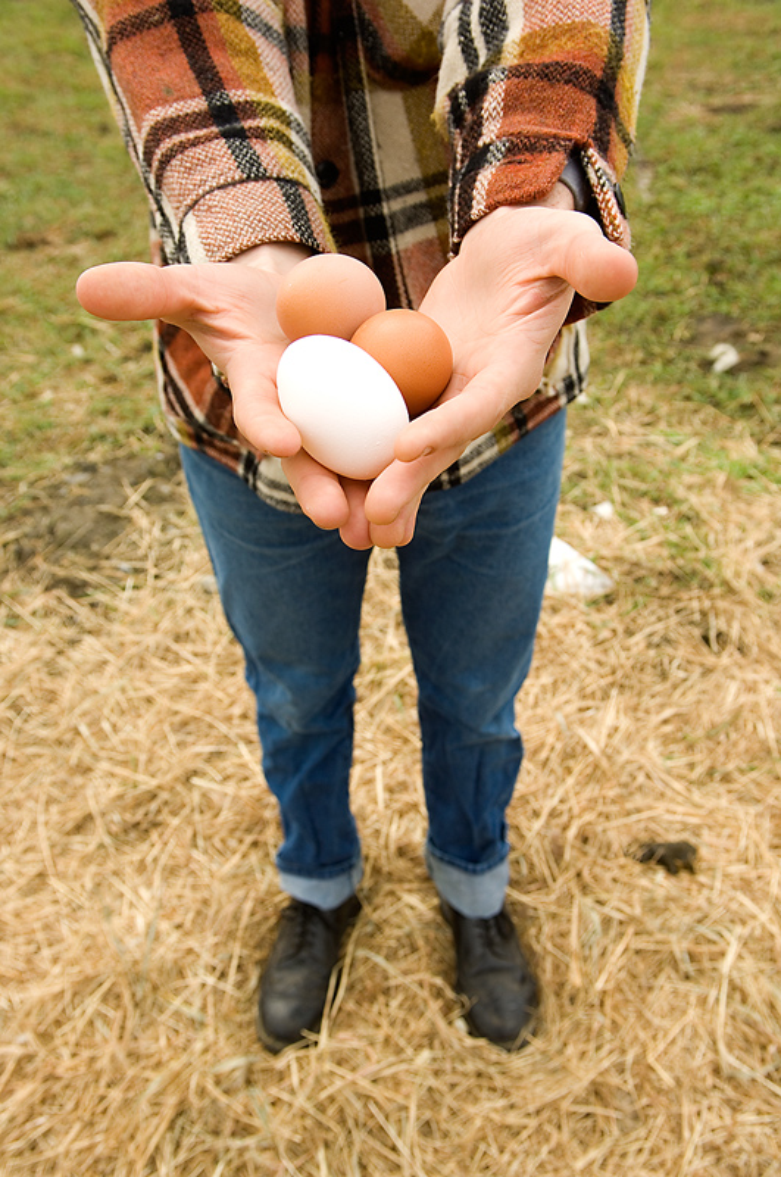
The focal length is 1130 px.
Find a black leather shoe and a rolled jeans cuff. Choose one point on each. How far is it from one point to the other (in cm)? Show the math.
Black leather shoe: pixel (300, 971), depth ≈ 155.0 cm
Rolled jeans cuff: pixel (469, 886), depth ≈ 151.8 cm
Gap in the image plane ≈ 26.1 cm
Depth gap = 155.0 − 151.8 = 3.2 cm
Straight-line distance = √(gap in the image plane² + depth gap²) = √(26.1² + 3.2²) = 26.3 cm
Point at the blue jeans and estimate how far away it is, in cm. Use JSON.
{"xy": [447, 649], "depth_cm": 129.5}
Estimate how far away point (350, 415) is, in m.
1.095
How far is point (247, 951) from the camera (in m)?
1.634
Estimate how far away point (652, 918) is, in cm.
161.5
